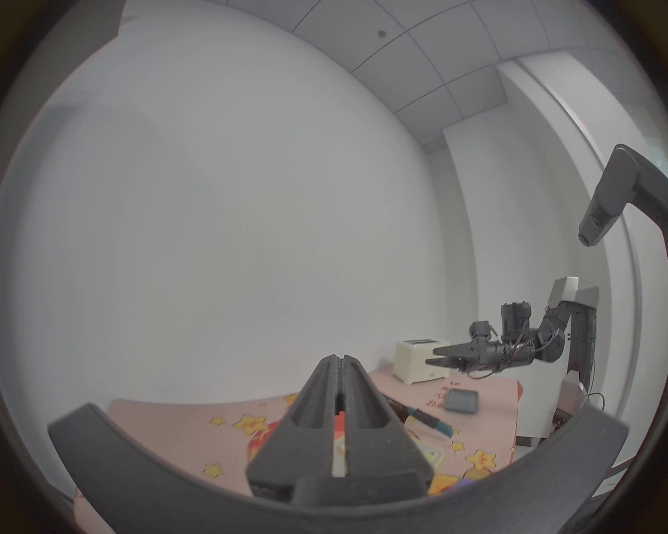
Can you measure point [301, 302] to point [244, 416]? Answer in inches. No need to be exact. Around 15 in.
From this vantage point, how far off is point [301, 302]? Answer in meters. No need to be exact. 0.58 m, roughly.
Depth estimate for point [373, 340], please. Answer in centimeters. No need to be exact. Its depth is about 79 cm.
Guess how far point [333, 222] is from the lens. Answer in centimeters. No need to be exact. Looks like 72 cm.
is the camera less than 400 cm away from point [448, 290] yes
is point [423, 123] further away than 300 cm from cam no
